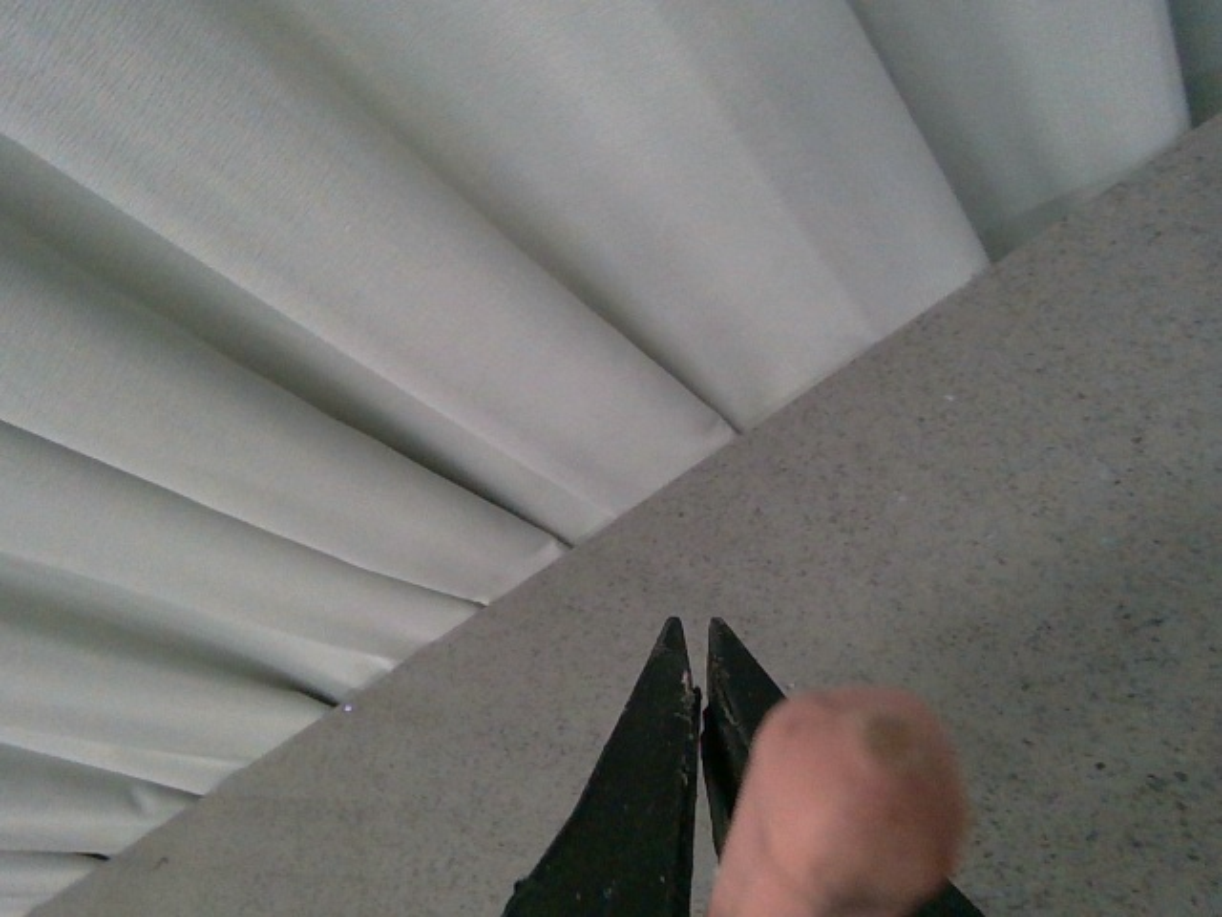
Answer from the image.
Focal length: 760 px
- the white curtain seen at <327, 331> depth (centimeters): 33.8
